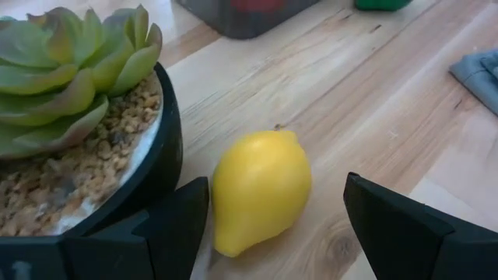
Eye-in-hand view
[request] Gripper needs to face the yellow lemon. What's the shift across and up/down? In mm, please. Format: JSON Positive means right and up.
[reply] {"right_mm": -6, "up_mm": 8}
